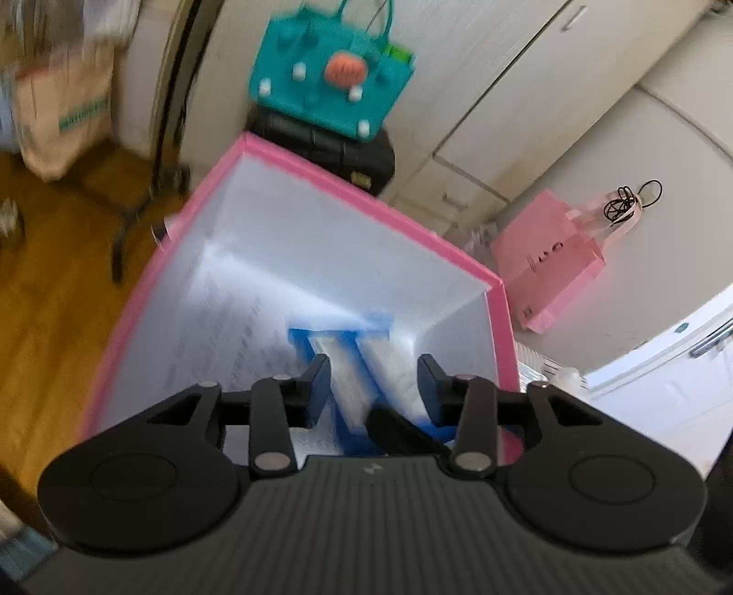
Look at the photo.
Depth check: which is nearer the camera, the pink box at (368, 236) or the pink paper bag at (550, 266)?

pink box

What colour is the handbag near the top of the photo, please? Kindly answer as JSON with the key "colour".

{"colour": "teal"}

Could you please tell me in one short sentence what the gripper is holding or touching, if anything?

The gripper's fingers are open and do not appear to be holding anything.

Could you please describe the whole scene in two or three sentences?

A black gripper is positioned over an open, white-sided box with a pink rim, and a blurry blue and white item lies inside the box. Behind it are a teal bag with a round orange decoration, pale cabinet doors and a pink bag hanging up. A wooden floor and a brown paper bag can be seen on the left.

